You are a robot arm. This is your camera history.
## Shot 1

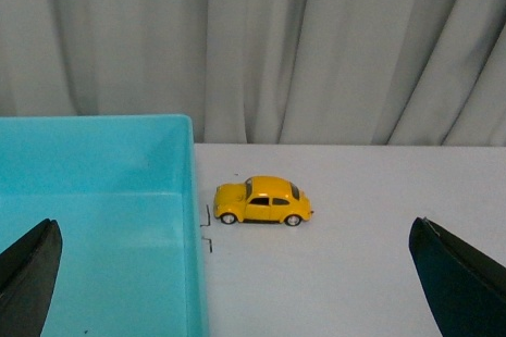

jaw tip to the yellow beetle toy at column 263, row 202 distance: 36.1 centimeters
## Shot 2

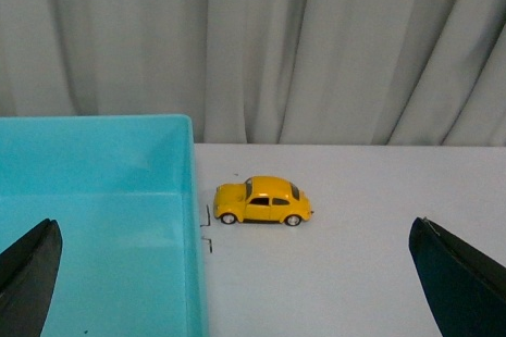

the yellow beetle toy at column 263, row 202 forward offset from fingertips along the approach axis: 27.7 centimeters
